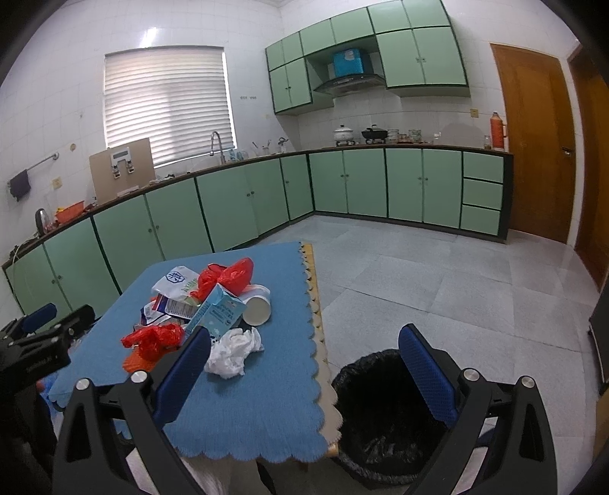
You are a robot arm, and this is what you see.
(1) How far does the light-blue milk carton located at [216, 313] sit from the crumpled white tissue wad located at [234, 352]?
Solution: 6.8cm
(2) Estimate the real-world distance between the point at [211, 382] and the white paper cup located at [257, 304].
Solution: 14.3cm
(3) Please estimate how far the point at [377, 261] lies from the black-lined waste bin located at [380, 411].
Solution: 113.7cm
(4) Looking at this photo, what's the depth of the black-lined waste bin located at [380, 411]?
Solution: 53.5cm
